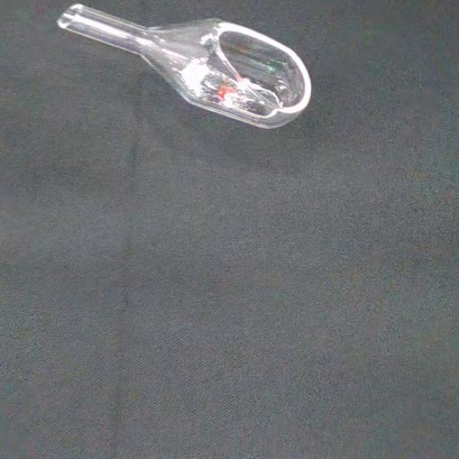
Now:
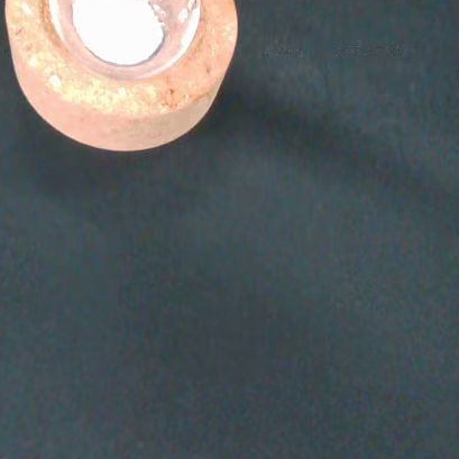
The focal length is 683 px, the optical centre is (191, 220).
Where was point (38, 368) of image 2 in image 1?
out of view
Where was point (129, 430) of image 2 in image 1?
out of view
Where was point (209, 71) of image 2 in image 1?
out of view
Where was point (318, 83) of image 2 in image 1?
out of view
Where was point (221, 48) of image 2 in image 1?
out of view
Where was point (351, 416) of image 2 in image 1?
out of view
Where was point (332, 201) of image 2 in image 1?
out of view
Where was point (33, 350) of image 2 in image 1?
out of view
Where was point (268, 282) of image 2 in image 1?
out of view
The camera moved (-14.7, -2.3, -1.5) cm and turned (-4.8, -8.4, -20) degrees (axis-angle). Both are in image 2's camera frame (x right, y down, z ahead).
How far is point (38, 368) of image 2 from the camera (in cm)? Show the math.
Match in image 1: out of view, so can't triangulate
Depth: about 22.0 cm
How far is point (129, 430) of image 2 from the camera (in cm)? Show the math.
Match in image 1: out of view, so can't triangulate
Depth: about 21.9 cm
